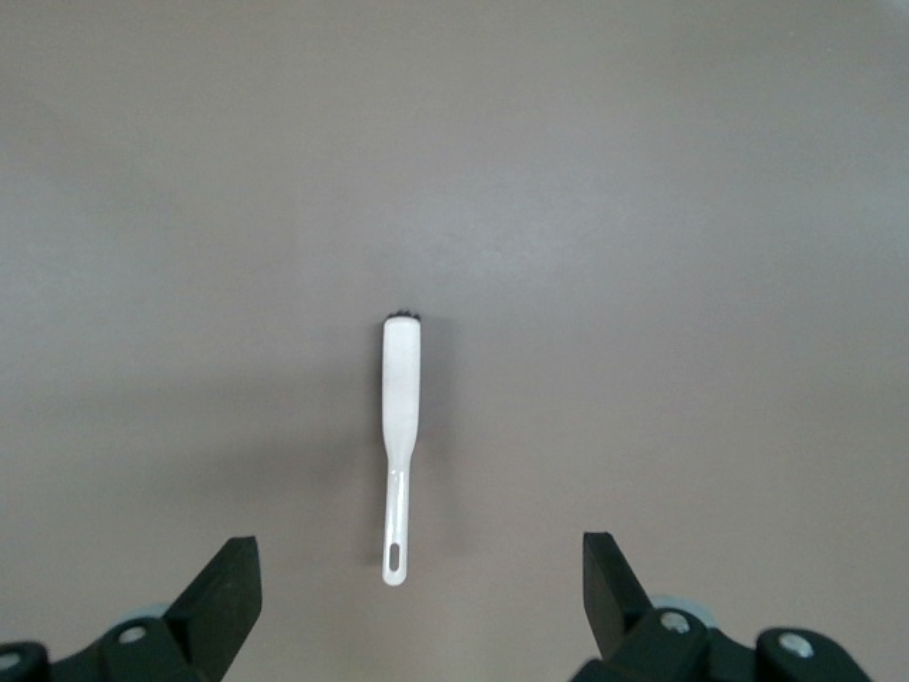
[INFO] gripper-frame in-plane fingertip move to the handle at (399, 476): left: 4.8 centimetres and down: 13.2 centimetres
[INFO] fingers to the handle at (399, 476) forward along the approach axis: 41.5 centimetres
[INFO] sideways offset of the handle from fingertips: left: 4.8 centimetres
